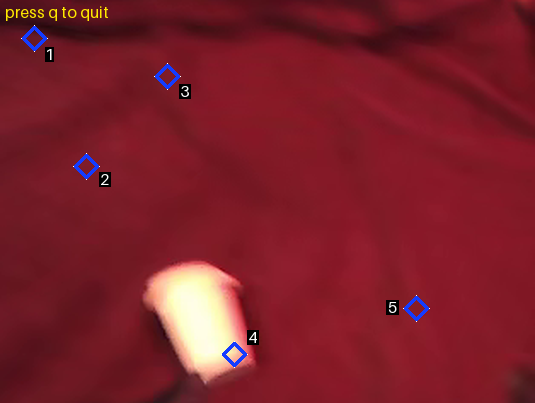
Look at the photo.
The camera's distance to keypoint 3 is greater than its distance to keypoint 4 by 110 mm.
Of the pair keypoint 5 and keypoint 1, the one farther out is keypoint 1.
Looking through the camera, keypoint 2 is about 401 mm away.
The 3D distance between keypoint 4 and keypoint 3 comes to 182 mm.
